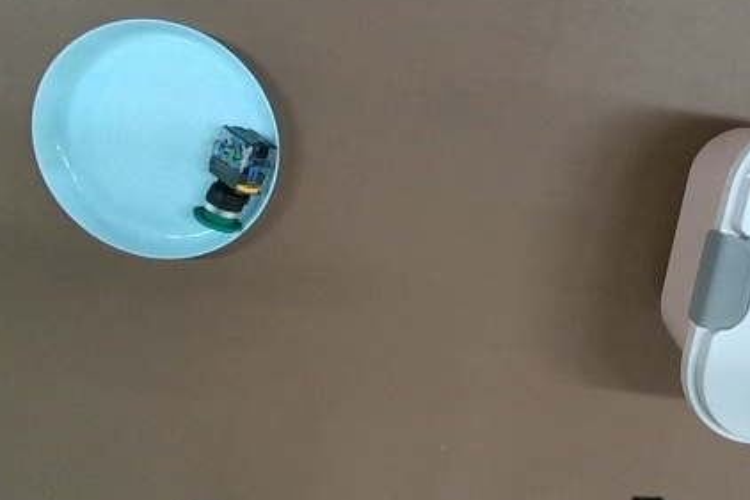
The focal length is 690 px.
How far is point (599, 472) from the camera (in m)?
0.66
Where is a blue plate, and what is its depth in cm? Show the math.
Pixel: (135, 100)
Edge pixels: (105, 243), (194, 31)
Size in the image = sqrt((194 - 105)^2 + (243 - 31)^2) = 230 px
Actual size ≈ 18.4 cm
Depth = focal length * actual size / size in the image = 690 * 18.4 / 230 = 55.2 cm
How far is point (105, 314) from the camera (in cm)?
58.5
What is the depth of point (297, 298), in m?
0.59
